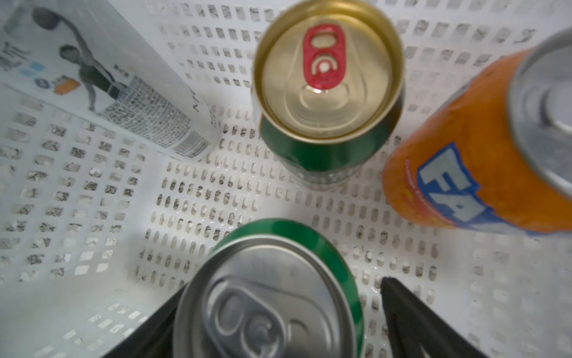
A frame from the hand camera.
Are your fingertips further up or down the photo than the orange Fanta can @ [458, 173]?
down

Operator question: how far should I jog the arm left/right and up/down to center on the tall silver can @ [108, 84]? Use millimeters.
82mm to the left; 83mm up

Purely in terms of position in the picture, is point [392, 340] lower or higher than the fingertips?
lower

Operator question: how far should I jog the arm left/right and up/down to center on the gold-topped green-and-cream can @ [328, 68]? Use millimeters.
13mm to the right; 89mm up

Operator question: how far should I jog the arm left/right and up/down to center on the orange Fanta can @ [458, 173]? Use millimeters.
68mm to the right; 54mm up

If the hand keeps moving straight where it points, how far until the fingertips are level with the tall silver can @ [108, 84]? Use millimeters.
35mm

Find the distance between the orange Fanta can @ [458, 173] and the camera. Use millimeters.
80mm

